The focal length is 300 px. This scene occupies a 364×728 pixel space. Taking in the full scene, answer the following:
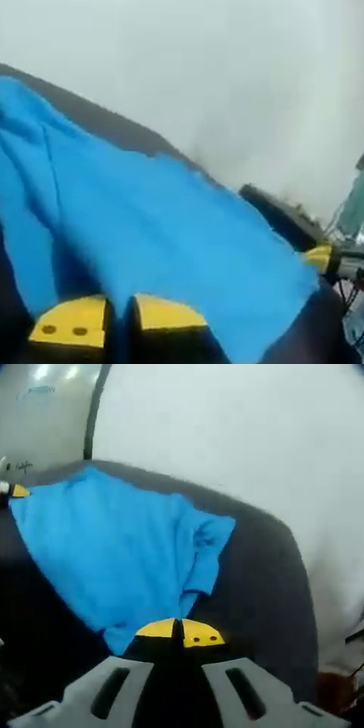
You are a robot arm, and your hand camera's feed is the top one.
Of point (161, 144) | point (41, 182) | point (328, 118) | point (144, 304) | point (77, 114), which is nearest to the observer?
point (144, 304)

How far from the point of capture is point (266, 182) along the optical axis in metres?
1.58

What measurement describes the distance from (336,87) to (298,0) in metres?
0.73

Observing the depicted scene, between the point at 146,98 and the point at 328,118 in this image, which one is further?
the point at 328,118

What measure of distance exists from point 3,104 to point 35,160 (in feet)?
0.23

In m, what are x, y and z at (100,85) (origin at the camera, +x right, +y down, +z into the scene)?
(-0.199, -0.239, 0.690)

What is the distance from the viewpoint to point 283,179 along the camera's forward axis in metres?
1.69

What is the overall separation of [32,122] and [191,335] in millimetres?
199

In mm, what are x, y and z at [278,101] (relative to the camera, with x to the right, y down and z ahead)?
(426, -336, 1210)

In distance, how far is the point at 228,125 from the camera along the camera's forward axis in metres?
1.10

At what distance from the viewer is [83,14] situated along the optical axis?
0.55m

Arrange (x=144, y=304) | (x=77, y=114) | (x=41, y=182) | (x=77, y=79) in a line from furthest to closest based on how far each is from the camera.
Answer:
(x=77, y=79) → (x=77, y=114) → (x=41, y=182) → (x=144, y=304)

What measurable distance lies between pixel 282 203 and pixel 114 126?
139.0cm

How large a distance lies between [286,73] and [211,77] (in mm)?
432

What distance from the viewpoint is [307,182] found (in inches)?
76.70

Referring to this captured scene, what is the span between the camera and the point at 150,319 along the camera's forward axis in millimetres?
91

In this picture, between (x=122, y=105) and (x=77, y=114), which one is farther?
(x=122, y=105)

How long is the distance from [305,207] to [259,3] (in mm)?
1703

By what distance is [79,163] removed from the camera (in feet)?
0.70

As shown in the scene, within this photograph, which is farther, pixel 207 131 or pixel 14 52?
pixel 207 131

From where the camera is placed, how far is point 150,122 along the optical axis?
86.6cm

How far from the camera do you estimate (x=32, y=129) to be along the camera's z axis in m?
0.20

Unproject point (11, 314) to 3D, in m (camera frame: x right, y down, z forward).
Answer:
(-0.063, 0.053, 0.093)
